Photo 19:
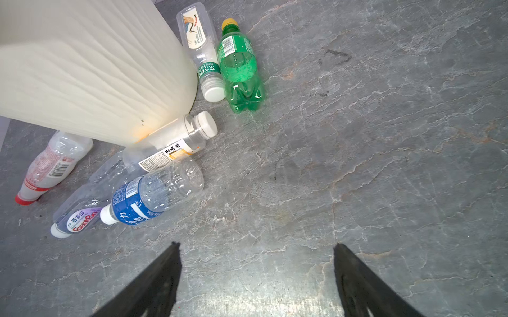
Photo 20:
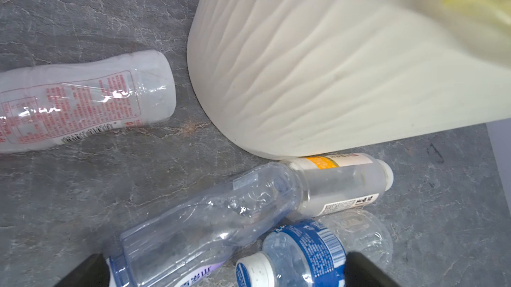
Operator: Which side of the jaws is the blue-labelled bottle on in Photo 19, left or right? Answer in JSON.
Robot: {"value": "left"}
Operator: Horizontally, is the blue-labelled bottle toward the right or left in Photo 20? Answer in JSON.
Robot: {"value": "left"}
